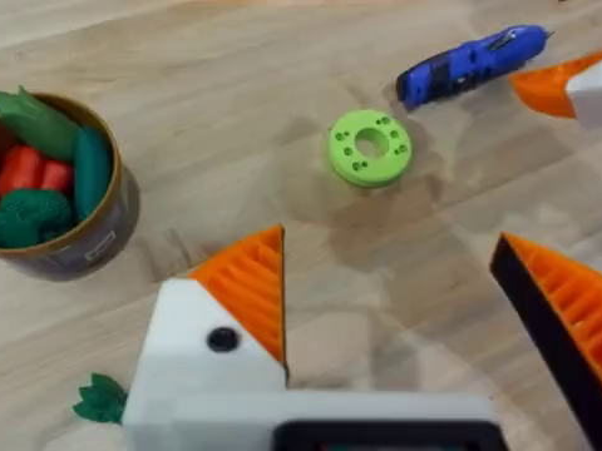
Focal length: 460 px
the camera and the spot at 132,87 less than 20 centimetres apart? Answer: no
How far off is the spot at 296,318 from whoever took this picture, in centimetres? Spell it out. Answer: forty-three centimetres
The spot at 50,100 — depth, in centimetres? Spell it out. Answer: thirty-seven centimetres
Work out how far the spot at 462,312 is from the camera's viewpoint. In centimetres, please. Spell it out. Answer: forty-five centimetres
What's the distance from my viewpoint to the spot at 570,253, in centimetres? Spell it out. Answer: fifty centimetres
What distance separates the spot at 570,253 from the spot at 30,307, in centimetres? Spell it out. Answer: fifty-four centimetres
